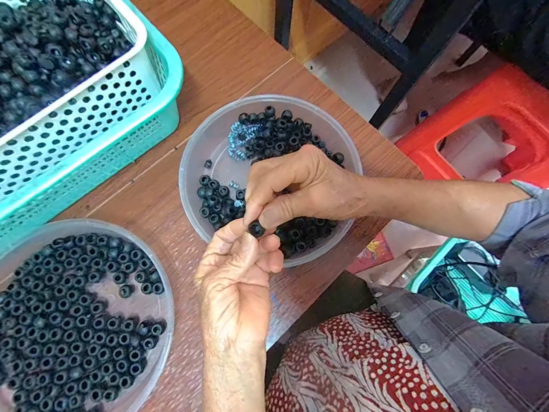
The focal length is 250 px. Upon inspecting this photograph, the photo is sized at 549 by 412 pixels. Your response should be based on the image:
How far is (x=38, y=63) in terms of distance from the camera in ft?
0.853

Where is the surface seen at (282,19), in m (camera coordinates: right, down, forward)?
(0.022, -0.479, 0.643)

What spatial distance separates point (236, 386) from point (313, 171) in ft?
0.626

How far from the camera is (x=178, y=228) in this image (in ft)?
1.119

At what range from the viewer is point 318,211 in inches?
8.37

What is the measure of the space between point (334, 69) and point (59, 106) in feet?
3.435

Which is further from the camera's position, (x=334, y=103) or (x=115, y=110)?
(x=334, y=103)

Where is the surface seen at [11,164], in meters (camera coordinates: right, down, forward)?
(-0.280, -0.044, 0.264)

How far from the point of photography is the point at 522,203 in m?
0.244

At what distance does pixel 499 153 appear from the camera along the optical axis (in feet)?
3.428

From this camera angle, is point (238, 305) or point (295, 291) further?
point (295, 291)

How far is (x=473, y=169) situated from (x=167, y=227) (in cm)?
125.3

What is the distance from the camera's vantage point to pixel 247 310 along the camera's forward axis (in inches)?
8.77

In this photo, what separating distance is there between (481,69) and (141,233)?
3.465 feet

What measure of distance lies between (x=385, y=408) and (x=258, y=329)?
0.444ft

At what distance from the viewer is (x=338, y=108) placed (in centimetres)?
39.1

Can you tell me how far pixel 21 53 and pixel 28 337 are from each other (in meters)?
0.312

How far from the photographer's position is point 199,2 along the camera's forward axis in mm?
462

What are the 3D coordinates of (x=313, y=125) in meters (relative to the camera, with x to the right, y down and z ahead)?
(0.063, -0.129, 0.403)

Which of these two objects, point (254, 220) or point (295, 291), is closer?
point (254, 220)

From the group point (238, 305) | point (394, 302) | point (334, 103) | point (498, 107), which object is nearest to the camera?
point (238, 305)

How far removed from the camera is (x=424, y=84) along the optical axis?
953 millimetres

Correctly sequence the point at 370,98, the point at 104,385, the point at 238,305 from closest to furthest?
the point at 238,305 → the point at 104,385 → the point at 370,98
